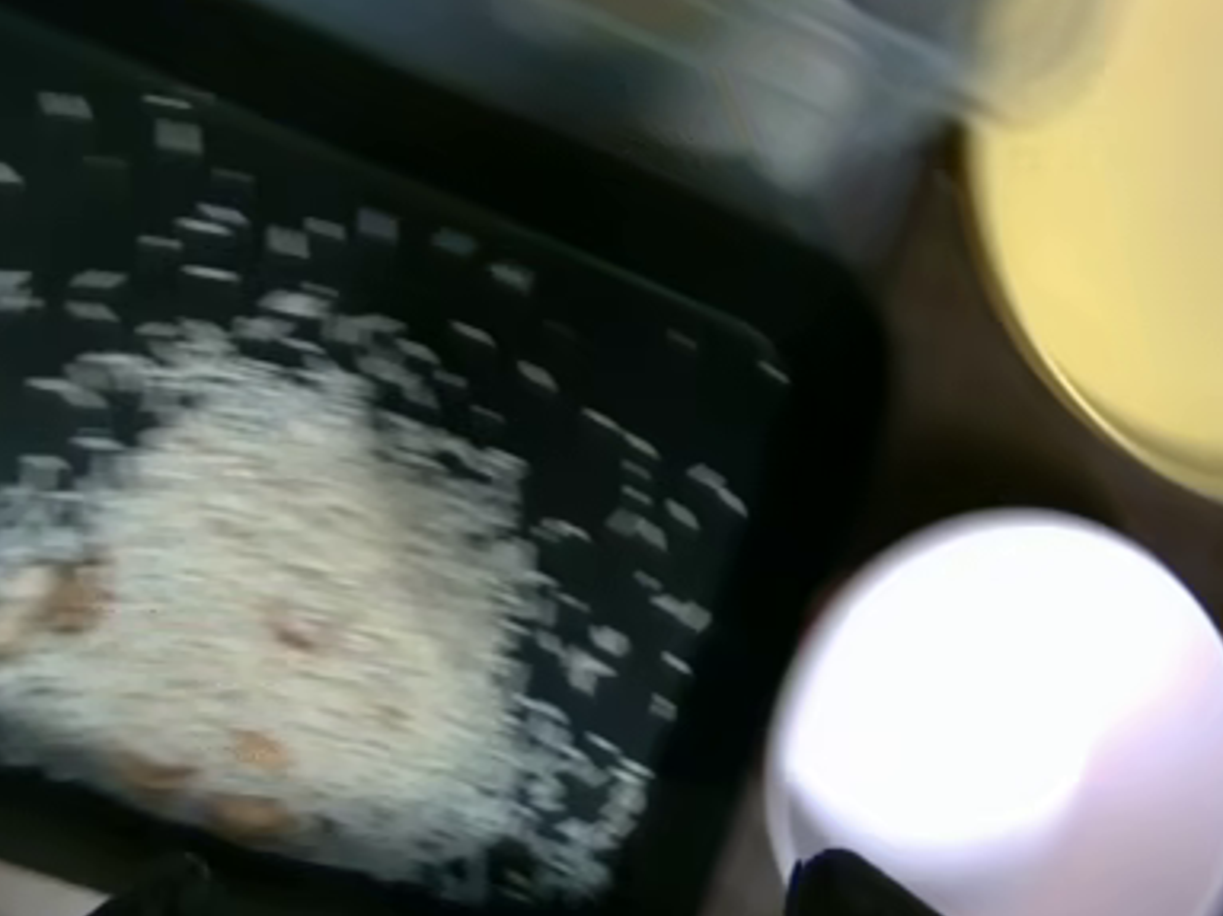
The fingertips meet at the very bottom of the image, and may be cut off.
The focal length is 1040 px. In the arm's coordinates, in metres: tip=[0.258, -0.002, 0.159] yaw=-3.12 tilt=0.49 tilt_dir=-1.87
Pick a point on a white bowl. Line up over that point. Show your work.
White bowl: pixel (1013, 748)
Spot straight below the gripper: (386, 682)
Error right in the image: about 0.169 m
Error up in the image: about -0.020 m
Image right, in the arm's axes = (cos(yaw), sin(yaw)) = (cos(-3.12), sin(-3.12)) = (-1.000, -0.022)
Image up, in the arm's axes = (-sin(yaw), cos(yaw)) = (0.022, -1.000)
Move = error right * image right + error up * image up = 0.169 * (-1.000, -0.022) + (-0.020) * (0.022, -1.000) = (-0.169, 0.016) m
Target = tip + move = (0.258, -0.002) + (-0.169, 0.016) = (0.089, 0.014) m
Length of the move = sqrt((-0.169)^2 + 0.016^2) = 0.170 m
Already lined up (within 0.02 m)? 0.170 >= 0.02, so no
